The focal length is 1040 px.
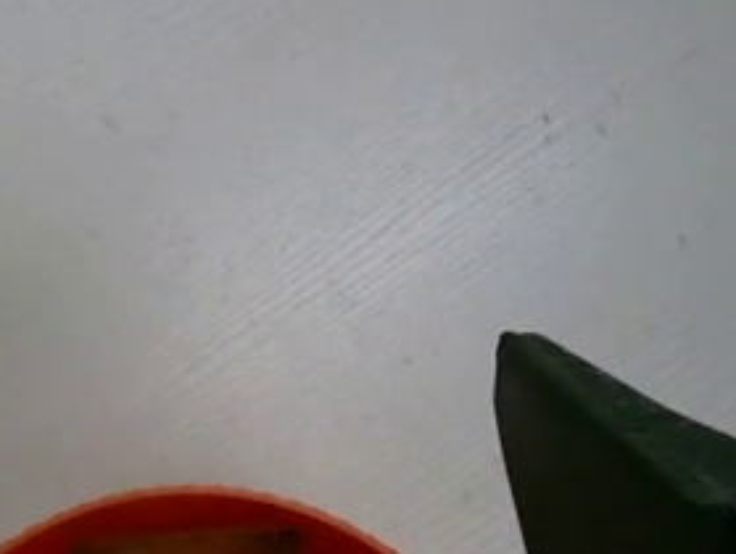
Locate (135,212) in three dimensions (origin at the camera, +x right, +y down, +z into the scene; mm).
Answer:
(-75, -21, 325)

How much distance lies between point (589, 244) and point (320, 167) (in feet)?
0.30

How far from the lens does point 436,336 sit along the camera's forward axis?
0.33 metres

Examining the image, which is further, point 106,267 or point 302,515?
point 106,267

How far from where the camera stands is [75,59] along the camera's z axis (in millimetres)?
334

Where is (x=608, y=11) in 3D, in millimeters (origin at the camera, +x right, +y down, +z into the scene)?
(82, -92, 365)

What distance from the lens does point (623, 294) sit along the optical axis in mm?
343

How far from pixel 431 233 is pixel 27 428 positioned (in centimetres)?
14.1

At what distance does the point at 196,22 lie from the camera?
34.3 cm

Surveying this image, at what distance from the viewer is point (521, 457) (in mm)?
140

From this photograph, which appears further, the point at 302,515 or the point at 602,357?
the point at 602,357

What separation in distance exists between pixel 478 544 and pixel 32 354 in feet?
0.48

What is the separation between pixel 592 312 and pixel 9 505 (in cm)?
19.1

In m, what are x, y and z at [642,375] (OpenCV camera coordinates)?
(0.085, 0.031, 0.338)

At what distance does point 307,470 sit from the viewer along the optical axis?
316mm

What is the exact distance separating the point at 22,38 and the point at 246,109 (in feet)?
0.26

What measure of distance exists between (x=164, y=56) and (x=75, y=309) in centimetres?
9.0

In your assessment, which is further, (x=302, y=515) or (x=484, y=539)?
(x=484, y=539)

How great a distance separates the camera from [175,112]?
334 millimetres

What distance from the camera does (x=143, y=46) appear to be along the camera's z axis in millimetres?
338

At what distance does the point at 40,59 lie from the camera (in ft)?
1.09
